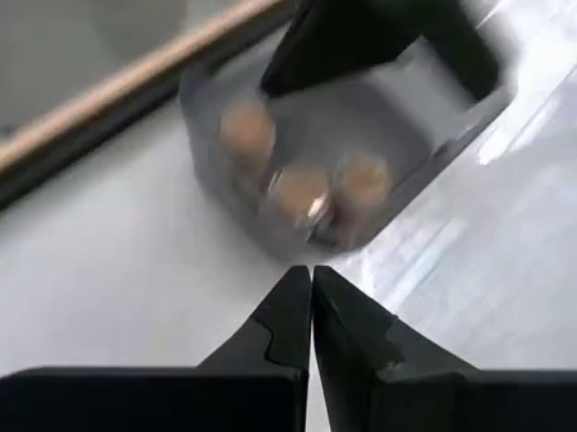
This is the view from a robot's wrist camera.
(1) camera to the surface at x=197, y=67 distance pls
Solution: Around 321 mm.
(2) Which is closest to the camera between the surface at x=529, y=303 and the surface at x=228, y=299?
Solution: The surface at x=228, y=299.
(3) Does the surface at x=323, y=419 sit beyond the 420 mm mark from the camera? (yes/no)
Solution: No.
(4) From where this photo was taken, how far away is the surface at x=503, y=267?
Solution: Around 332 mm.
